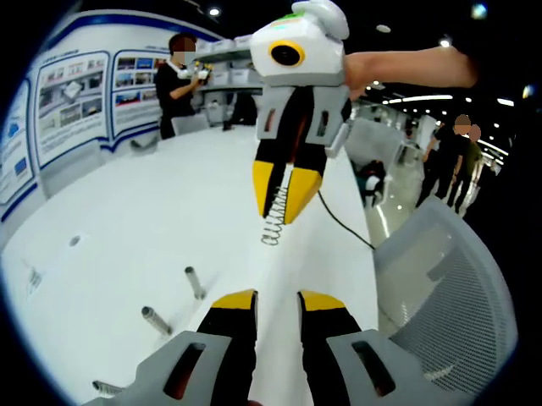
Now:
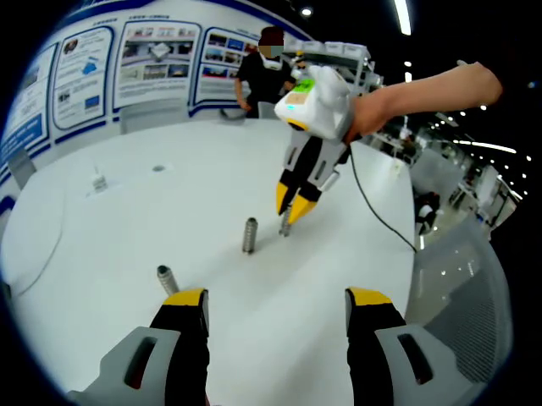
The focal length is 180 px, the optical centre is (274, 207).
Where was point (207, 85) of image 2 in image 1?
[123, 114]
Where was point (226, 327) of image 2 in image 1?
out of view
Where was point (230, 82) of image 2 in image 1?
[144, 104]
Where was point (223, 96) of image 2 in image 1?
[139, 122]
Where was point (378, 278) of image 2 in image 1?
hidden
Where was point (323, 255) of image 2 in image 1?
hidden
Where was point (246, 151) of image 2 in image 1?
[155, 186]
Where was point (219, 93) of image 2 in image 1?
[135, 119]
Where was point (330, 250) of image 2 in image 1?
[262, 298]
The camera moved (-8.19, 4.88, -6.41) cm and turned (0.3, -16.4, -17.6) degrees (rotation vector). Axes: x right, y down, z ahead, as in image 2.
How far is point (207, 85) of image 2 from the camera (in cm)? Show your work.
Same point in image 1: (123, 114)
Lens distortion: too large to triangulate
Depth ~ 177.2 cm
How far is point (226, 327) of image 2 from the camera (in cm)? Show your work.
Same point in image 1: out of view, so can't triangulate
Depth ~ 15.3 cm
